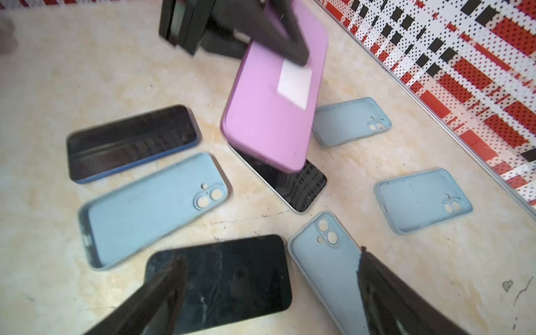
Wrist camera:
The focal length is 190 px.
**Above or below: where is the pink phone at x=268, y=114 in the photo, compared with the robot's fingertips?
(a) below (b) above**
(b)

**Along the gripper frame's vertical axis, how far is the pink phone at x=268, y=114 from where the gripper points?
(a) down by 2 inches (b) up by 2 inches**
(b)

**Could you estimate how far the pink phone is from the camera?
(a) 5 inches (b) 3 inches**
(a)

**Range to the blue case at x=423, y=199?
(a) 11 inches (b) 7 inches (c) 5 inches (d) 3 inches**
(a)

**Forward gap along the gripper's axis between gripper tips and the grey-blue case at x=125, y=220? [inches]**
4 inches

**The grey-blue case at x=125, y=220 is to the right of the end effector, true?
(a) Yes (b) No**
(b)

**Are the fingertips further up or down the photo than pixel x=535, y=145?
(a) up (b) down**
(b)

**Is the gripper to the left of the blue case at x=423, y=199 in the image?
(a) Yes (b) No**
(a)

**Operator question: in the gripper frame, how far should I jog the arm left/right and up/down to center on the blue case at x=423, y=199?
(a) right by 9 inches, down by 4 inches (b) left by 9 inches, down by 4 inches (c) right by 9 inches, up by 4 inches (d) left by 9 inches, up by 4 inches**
(a)

